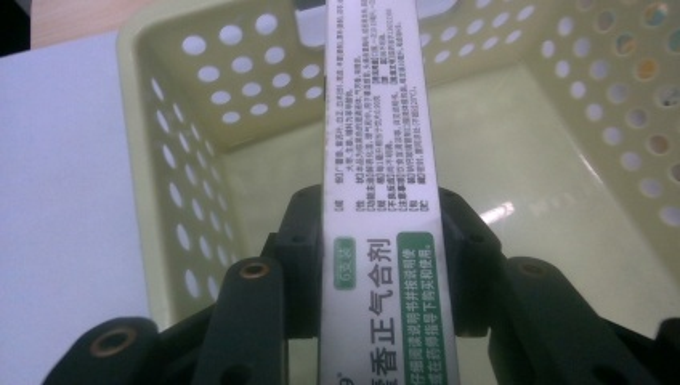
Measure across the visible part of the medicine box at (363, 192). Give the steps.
True span ≈ 2.8 cm
Edge pixels: (323, 192), (438, 192)
Span in the image = 438 - 323 = 115 px
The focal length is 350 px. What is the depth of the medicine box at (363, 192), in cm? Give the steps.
Distance = focal length * true span / span in the image = 350 * 2.8 / 115 = 8.5 cm
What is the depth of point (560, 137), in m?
0.196
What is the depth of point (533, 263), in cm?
7.1
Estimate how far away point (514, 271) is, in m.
0.069
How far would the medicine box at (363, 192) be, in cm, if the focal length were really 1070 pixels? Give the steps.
Distance = focal length * true span / span in the image = 1070 * 2.8 / 115 = 26.1 cm
